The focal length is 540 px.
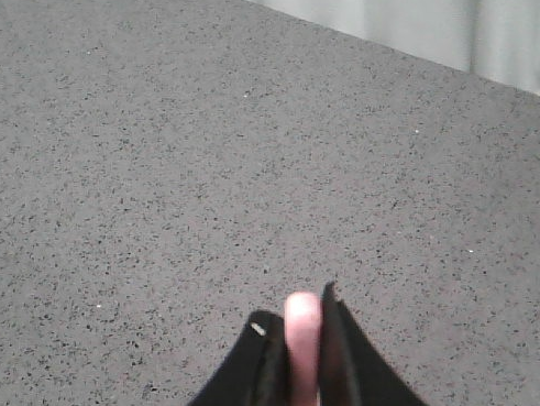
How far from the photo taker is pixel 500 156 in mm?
452

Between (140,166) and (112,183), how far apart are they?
0.088 feet

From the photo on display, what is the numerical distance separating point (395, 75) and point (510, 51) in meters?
0.11

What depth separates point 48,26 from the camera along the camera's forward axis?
61.6cm

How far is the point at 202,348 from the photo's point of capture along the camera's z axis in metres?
0.36

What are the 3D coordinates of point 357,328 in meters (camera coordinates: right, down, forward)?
(0.017, 0.024, 0.101)

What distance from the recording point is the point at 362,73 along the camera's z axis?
53.6 cm

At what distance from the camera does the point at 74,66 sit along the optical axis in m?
0.56

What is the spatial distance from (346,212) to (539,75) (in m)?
0.23

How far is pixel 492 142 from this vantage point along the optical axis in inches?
18.23

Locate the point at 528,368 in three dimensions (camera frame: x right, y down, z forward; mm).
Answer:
(161, 103, 334)

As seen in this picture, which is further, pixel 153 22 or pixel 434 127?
pixel 153 22

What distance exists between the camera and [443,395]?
12.87 inches

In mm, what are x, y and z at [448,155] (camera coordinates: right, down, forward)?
(152, -40, 456)

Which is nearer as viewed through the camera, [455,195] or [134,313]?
[134,313]

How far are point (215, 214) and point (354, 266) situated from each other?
118 millimetres

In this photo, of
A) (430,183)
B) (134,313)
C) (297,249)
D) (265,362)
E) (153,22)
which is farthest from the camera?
(153,22)

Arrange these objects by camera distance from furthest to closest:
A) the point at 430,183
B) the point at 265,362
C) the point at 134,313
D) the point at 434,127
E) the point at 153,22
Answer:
the point at 153,22, the point at 434,127, the point at 430,183, the point at 134,313, the point at 265,362

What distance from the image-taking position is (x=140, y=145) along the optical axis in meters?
0.48

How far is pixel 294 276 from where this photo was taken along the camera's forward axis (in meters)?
0.39

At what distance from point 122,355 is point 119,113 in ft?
0.80

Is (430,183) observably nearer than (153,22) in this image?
Yes

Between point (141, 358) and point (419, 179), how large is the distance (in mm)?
253
